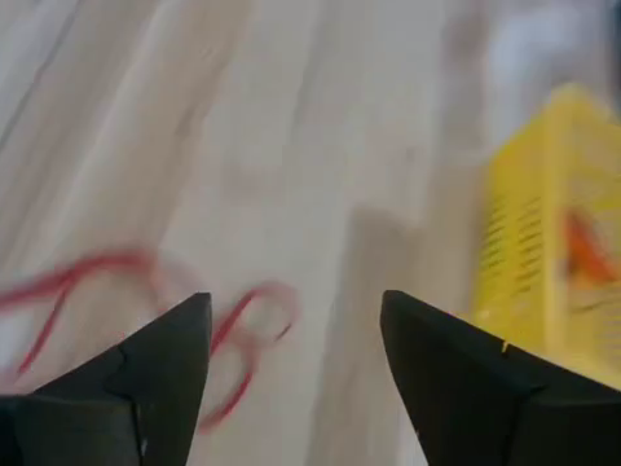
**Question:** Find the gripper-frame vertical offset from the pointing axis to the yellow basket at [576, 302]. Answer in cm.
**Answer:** down: 6 cm

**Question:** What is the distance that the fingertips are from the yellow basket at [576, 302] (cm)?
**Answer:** 22 cm

